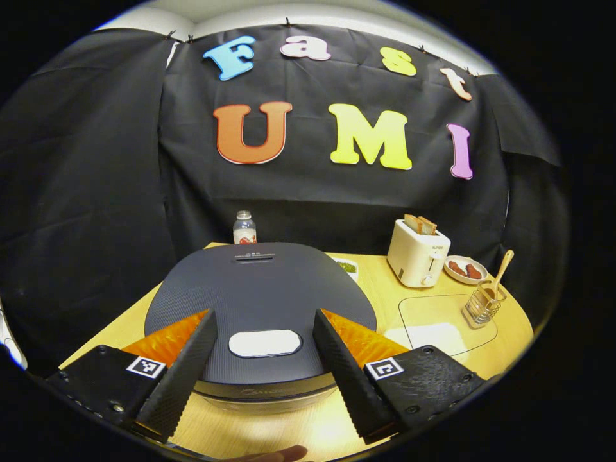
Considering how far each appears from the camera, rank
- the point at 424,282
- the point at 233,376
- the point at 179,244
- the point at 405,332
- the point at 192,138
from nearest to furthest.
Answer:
the point at 233,376, the point at 405,332, the point at 424,282, the point at 192,138, the point at 179,244

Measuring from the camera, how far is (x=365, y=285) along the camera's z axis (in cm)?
52.2

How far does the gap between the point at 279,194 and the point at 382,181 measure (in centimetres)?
39.1

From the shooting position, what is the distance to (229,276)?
0.198 meters

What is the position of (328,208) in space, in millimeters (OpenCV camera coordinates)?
(76, -92, 747)

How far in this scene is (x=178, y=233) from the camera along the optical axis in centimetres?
77.4

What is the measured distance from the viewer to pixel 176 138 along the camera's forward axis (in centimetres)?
62.3

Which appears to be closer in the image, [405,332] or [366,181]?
[405,332]

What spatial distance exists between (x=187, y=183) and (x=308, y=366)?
84.9 cm

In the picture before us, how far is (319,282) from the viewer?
0.201 metres

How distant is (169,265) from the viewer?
0.758 metres

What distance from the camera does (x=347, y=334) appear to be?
111mm

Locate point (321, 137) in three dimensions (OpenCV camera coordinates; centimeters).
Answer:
(6.0, -38.1, 67.3)

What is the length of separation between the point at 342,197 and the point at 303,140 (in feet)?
0.912

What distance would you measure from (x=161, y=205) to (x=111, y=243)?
285 mm

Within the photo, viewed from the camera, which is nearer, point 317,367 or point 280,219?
point 317,367

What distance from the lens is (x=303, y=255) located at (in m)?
0.256

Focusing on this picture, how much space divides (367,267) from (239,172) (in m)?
0.584

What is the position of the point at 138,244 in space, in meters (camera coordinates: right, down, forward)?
(-0.651, 0.061, 0.593)

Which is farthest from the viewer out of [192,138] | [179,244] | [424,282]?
[179,244]

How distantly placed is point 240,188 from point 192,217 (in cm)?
27.2

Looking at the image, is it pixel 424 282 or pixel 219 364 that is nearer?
pixel 219 364

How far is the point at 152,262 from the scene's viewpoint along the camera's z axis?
0.665 m
